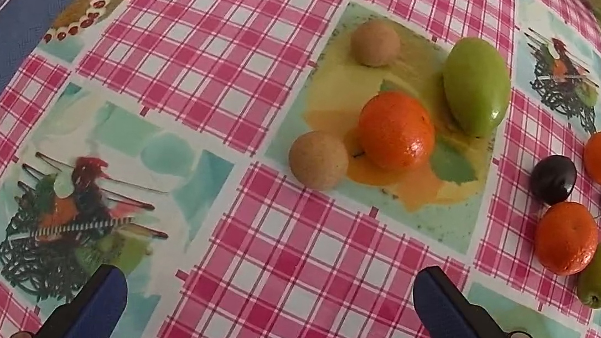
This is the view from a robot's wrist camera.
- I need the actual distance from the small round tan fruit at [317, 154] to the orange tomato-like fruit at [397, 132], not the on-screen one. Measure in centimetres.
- 3.5 centimeters
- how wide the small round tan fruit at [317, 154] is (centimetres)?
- 2.5 centimeters
